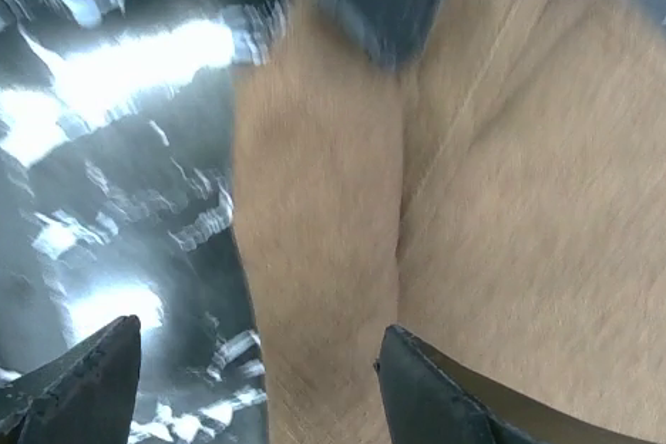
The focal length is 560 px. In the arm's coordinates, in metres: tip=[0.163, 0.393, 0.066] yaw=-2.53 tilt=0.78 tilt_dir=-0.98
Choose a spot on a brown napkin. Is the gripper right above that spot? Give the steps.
Brown napkin: at (503, 197)
Going straight down, the gripper lands at: (253, 319)
Offset right in the image ≈ 0.089 m
Offset up in the image ≈ 0.038 m
Image right, in the arm's axes = (cos(yaw), sin(yaw)) = (cos(-2.53), sin(-2.53)) = (-0.819, -0.574)
Image up, in the arm's axes = (-sin(yaw), cos(yaw)) = (0.574, -0.819)
Move = offset right × image right + offset up × image up = 0.089 × (-0.819, -0.574) + 0.038 × (0.574, -0.819) = (-0.051, -0.082) m
Target = tip + move = (0.163, 0.393) + (-0.051, -0.082) = (0.112, 0.311) m
Length of the move = √((-0.051)² + (-0.082)²) = 0.097 m
Lined up (within 0.02 m)? 0.097 ≥ 0.02, so no
